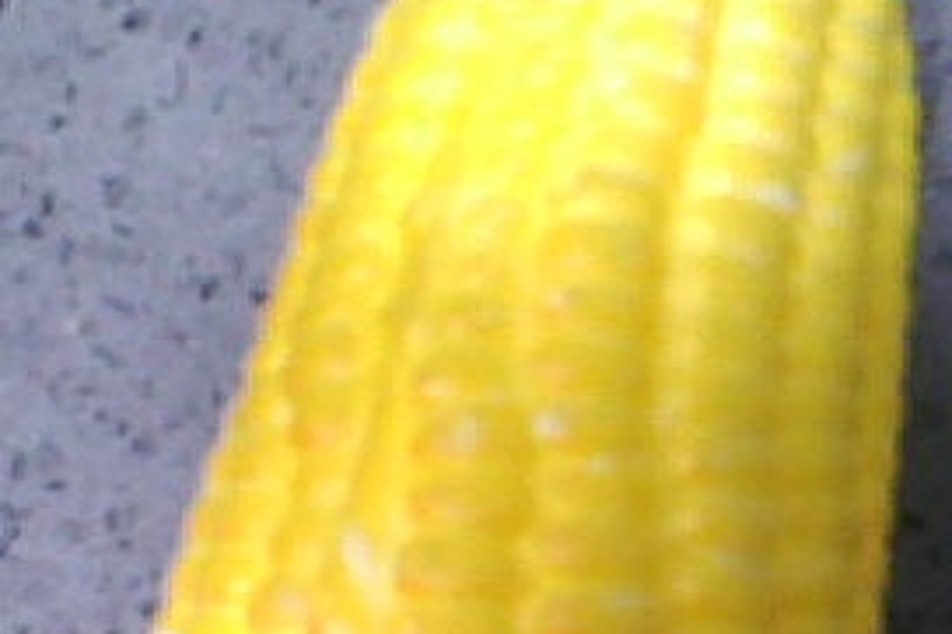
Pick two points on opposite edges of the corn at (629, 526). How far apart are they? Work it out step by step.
Actual size ≈ 4.5 cm
Edge pixels: (204, 481), (882, 554)
Apparent size = √((882 - 204)² + (554 - 481)²) = 682 px
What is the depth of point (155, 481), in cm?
14.9
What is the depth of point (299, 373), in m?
0.11
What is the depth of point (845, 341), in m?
0.11
